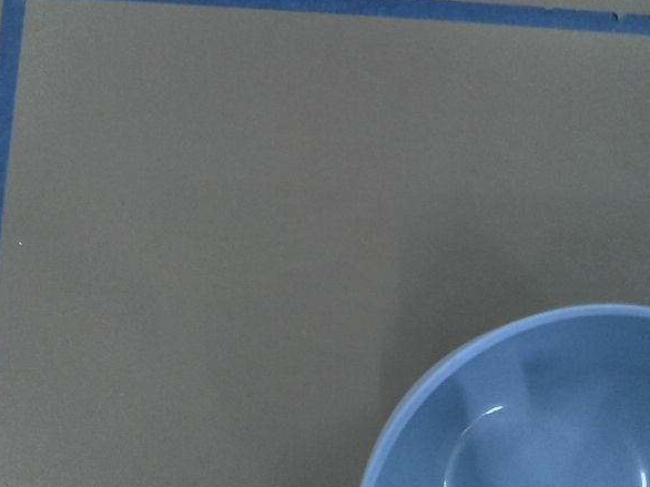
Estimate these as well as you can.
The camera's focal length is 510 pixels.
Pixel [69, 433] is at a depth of 209 mm.
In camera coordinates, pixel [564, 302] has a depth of 219 mm.
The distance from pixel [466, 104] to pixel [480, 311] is 89 mm.
